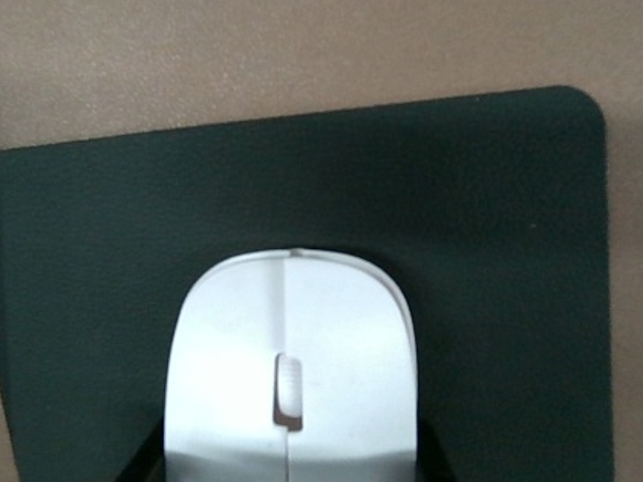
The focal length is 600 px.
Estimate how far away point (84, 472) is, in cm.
16.4
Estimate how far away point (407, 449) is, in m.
0.13
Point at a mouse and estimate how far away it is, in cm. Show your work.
Pixel: (291, 381)
Edge pixels: (164, 426), (415, 426)
Size in pixels = 415 - 164 = 251 px
Actual size ≈ 5.4 cm
Distance = focal length × actual size / size in pixels = 600 × 5.4 / 251 = 12.9 cm
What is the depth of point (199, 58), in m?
0.14
